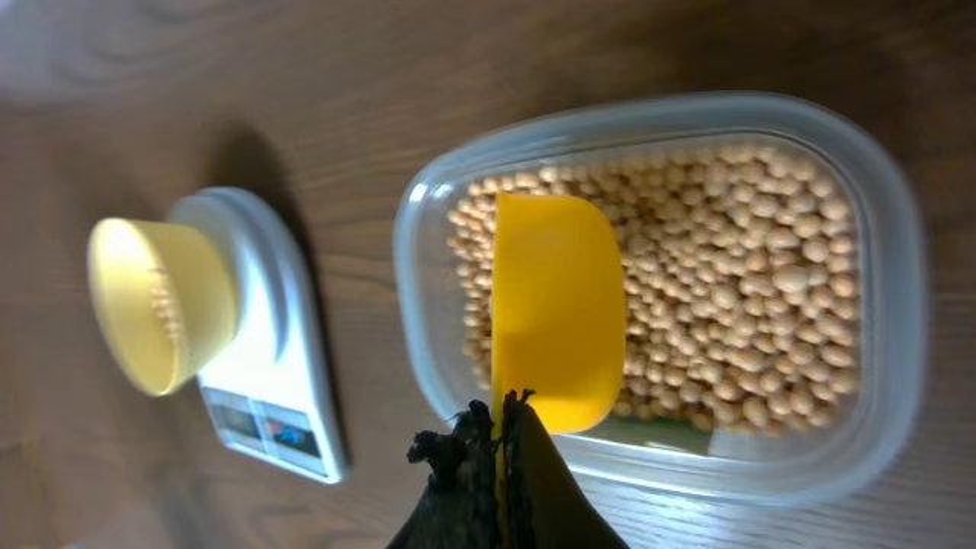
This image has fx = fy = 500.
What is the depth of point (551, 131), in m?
0.16
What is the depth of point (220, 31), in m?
0.34
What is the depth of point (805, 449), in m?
0.14
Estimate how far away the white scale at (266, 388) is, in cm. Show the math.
True size ~ 22.0 cm
Opposite edges: (225, 188), (282, 468)
Apparent size = sqrt((282 - 225)**2 + (468 - 188)**2) = 286 px
Depth = focal length * true size / apparent size = 500 * 22.0 / 286 = 38.5 cm
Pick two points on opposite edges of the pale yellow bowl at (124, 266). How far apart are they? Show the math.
True size ~ 10.3 cm
Opposite edges: (124, 219), (199, 369)
Apparent size = sqrt((199 - 124)**2 + (369 - 219)**2) = 168 px
